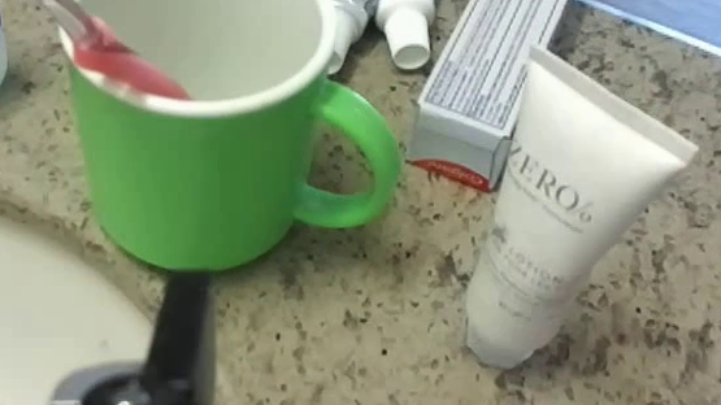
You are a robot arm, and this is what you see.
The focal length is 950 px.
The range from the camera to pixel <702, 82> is 40.6 cm.
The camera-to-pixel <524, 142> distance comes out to 24.8 cm.
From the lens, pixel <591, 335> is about 31.7 cm away.
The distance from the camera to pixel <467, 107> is 33.4 cm.
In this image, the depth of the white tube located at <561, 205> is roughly 24.5 cm.
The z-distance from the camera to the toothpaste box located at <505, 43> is 35.8 cm.
